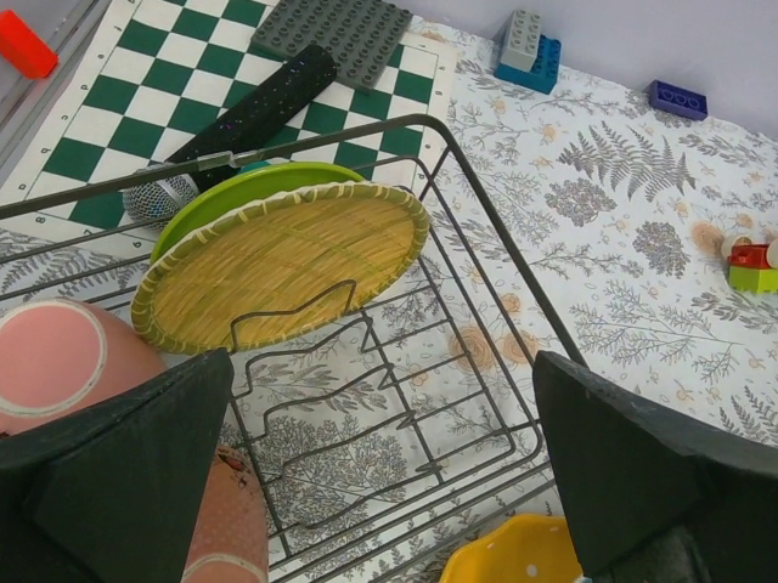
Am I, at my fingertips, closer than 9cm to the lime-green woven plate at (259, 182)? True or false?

false

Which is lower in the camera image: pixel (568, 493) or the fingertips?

pixel (568, 493)

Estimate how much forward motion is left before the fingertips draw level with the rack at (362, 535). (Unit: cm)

2.0cm

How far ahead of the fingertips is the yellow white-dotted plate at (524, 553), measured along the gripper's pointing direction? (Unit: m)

0.011m

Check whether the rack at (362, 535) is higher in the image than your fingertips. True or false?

false

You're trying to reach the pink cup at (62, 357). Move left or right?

left

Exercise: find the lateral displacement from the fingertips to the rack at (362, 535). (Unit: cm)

left by 1.3cm

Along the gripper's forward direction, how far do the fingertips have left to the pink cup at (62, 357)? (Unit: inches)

2.0in

